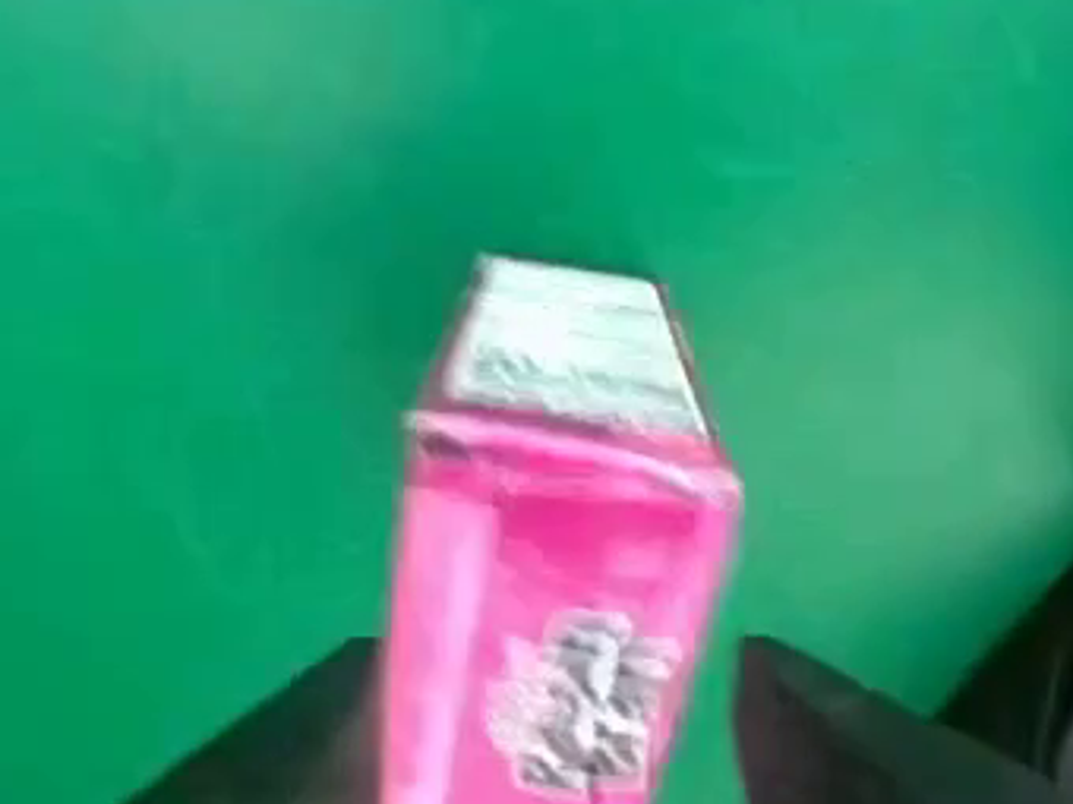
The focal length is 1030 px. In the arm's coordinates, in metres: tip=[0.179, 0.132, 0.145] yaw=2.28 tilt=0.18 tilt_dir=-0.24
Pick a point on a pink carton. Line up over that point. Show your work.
Pink carton: pixel (572, 480)
Going straight down, the gripper lands at: (595, 579)
Offset right in the picture ≈ -0.003 m
Offset up in the picture ≈ 0.013 m
Picture right, in the arm's axes = (cos(yaw), sin(yaw)) = (cos(2.28), sin(2.28)) = (-0.651, 0.759)
Picture up, in the arm's axes = (-sin(yaw), cos(yaw)) = (-0.759, -0.651)
Move = offset right · picture right + offset up · picture up = -0.003 · (-0.651, 0.759) + 0.013 · (-0.759, -0.651) = (-0.008, -0.011) m
Goal = tip + move = (0.179, 0.132) + (-0.008, -0.011) = (0.171, 0.121) m
Length of the move = √((-0.008)² + (-0.011)²) = 0.014 m
Lined up to begin with (within 0.02 m)? 0.014 < 0.02, so yes
